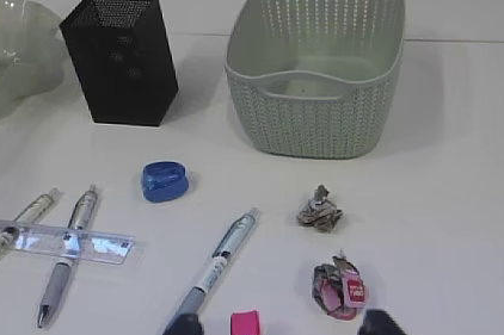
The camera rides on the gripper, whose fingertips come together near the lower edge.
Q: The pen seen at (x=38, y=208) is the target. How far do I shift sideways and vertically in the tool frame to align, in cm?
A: 20.0 to the left, 14.0 down
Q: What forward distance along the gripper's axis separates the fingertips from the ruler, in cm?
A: 33.9
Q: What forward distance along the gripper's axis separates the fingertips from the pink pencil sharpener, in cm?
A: 20.9
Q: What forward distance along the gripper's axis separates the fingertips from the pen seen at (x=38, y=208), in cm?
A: 37.2
